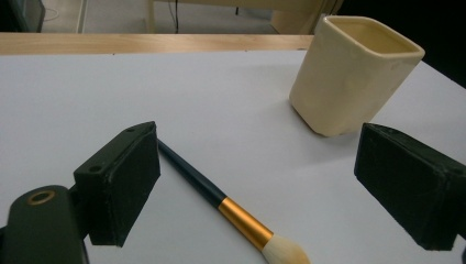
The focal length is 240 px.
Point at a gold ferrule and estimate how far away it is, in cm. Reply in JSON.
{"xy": [257, 233], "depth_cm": 17.9}
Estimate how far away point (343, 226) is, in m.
0.21
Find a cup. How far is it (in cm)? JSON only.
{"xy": [362, 58], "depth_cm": 20.9}
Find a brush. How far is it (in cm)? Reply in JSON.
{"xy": [281, 252], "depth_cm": 16.9}
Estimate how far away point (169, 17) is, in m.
1.98
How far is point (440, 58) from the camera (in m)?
0.68
